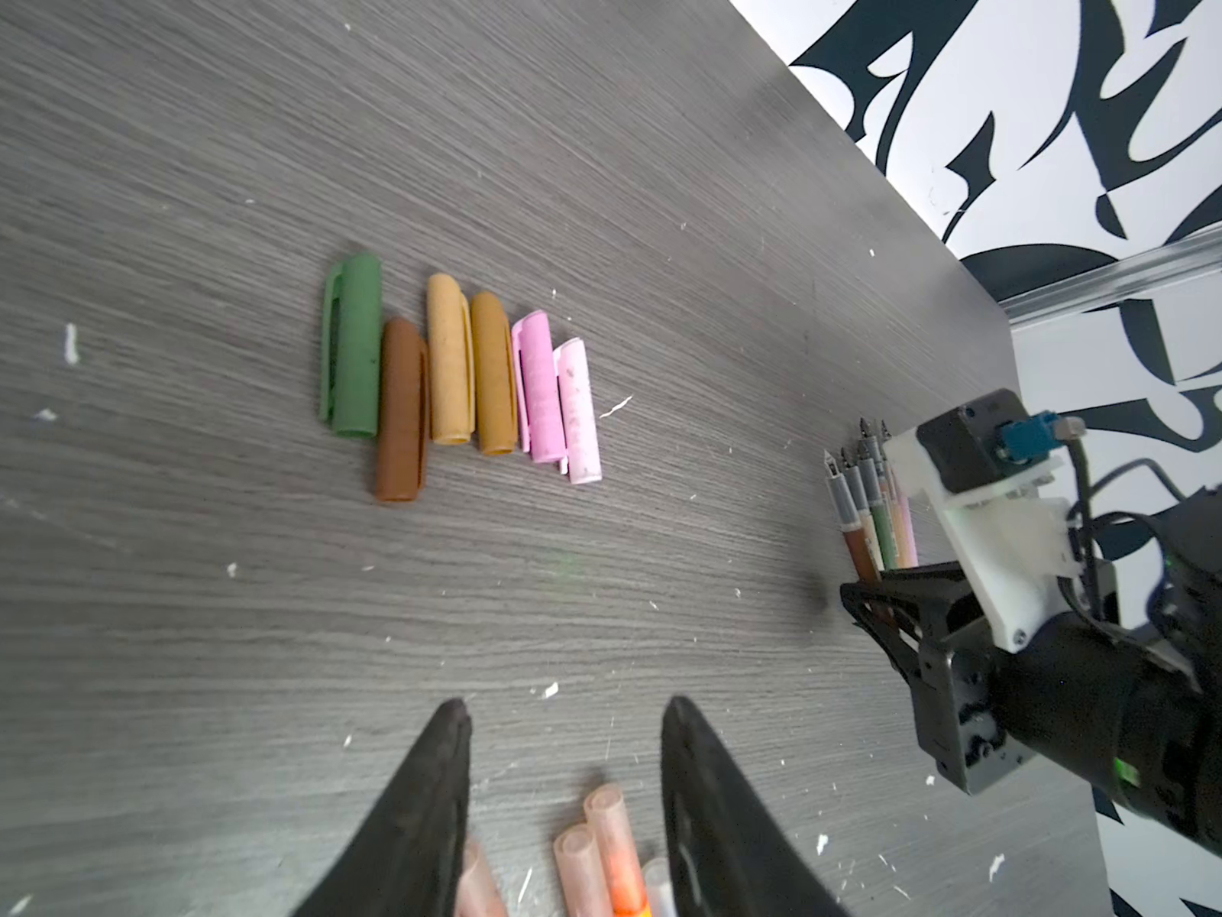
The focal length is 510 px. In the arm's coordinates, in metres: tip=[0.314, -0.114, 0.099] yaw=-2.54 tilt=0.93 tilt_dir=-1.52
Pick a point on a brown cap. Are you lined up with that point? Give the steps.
Brown cap: at (403, 348)
Spot straight below the gripper: (395, 677)
Error right in the image ≈ -0.011 m
Error up in the image ≈ 0.099 m
Image right, in the arm's axes = (cos(yaw), sin(yaw)) = (cos(-2.54), sin(-2.54)) = (-0.824, -0.566)
Image up, in the arm's axes = (-sin(yaw), cos(yaw)) = (0.566, -0.824)
Move = error right × image right + error up × image up = -0.011 × (-0.824, -0.566) + 0.099 × (0.566, -0.824) = (0.065, -0.075) m
Goal = tip + move = (0.314, -0.114) + (0.065, -0.075) = (0.379, -0.189) m
Length of the move = √(0.065² + (-0.075)²) = 0.099 m
Lined up (within 0.02 m)? 0.099 ≥ 0.02, so no
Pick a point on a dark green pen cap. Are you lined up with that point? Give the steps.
Dark green pen cap: at (353, 288)
Spot straight below the gripper: (395, 677)
Error right in the image ≈ -0.028 m
Error up in the image ≈ 0.114 m
Image right, in the arm's axes = (cos(yaw), sin(yaw)) = (cos(-2.54), sin(-2.54)) = (-0.824, -0.566)
Image up, in the arm's axes = (-sin(yaw), cos(yaw)) = (0.566, -0.824)
Move = error right × image right + error up × image up = -0.028 × (-0.824, -0.566) + 0.114 × (0.566, -0.824) = (0.088, -0.078) m
Goal = tip + move = (0.314, -0.114) + (0.088, -0.078) = (0.402, -0.192) m
Length of the move = √(0.088² + (-0.078)²) = 0.118 m
Lined up (within 0.02 m)? 0.118 ≥ 0.02, so no
